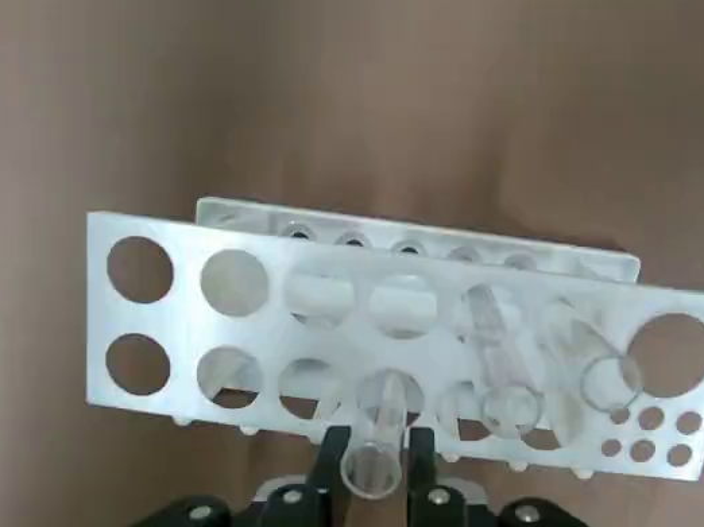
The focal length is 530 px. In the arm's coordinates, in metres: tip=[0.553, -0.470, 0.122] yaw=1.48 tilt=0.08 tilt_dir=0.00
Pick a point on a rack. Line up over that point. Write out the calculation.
Rack: at (421, 326)
Going straight down, the gripper lands at: (382, 455)
Gap right in the image ≈ 0.012 m
Gap up in the image ≈ 0.031 m
Image right, in the arm's axes = (cos(yaw), sin(yaw)) = (cos(1.48), sin(1.48)) = (0.091, 0.996)
Image up, in the arm's axes = (-sin(yaw), cos(yaw)) = (-0.996, 0.091)
Move = gap right × image right + gap up × image up = 0.012 × (0.091, 0.996) + 0.031 × (-0.996, 0.091) = (-0.030, 0.015) m
New position = tip + move = (0.553, -0.470) + (-0.030, 0.015) = (0.523, -0.455) m
Length of the move = √((-0.030)² + 0.015²) = 0.034 m
Lined up before moving (within 0.02 m)? 0.034 ≥ 0.02, so no
